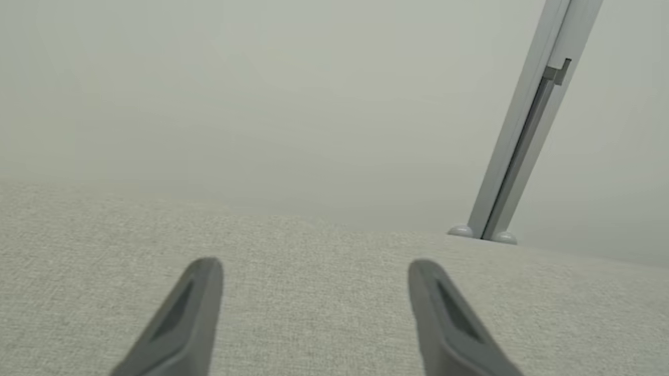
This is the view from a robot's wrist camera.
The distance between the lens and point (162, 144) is seventy-two centimetres.
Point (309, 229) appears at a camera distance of forty-two centimetres.
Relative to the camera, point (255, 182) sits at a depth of seventy-four centimetres.
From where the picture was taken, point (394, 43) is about sixty-six centimetres away.
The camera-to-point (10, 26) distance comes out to sixty-six centimetres.
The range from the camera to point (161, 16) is sixty-five centimetres.
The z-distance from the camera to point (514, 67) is sixty-seven centimetres.
